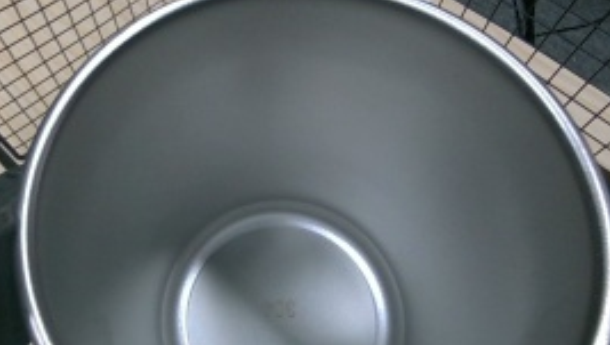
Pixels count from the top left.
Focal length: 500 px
the steel cup @ (305, 215)/the point at (496, 28) farther from lens: point at (496, 28)
sensor-to-point at (286, 218) distance (centimeters): 10.4
line length the steel cup @ (305, 215) to the point at (3, 37) (centimeters): 36.1
the point at (3, 37) observed depth (centimeters): 35.6
